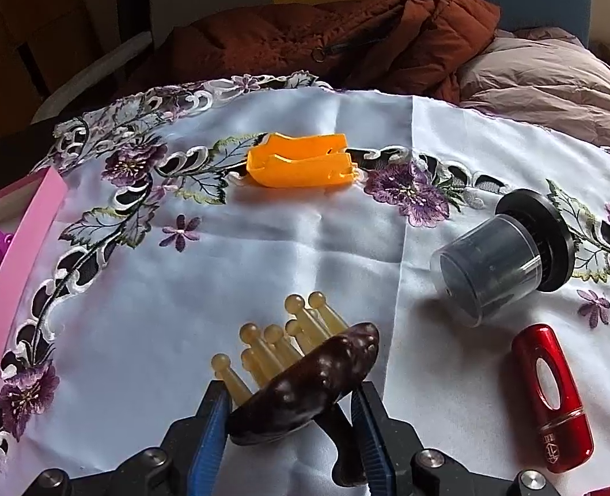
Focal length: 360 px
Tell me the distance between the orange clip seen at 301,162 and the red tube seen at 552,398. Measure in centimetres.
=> 19.1cm
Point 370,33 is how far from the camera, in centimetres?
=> 49.3cm
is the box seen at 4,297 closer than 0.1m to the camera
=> no
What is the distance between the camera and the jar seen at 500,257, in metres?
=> 0.142m
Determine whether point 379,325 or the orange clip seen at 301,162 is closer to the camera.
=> point 379,325
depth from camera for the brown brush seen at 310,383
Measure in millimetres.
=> 94mm
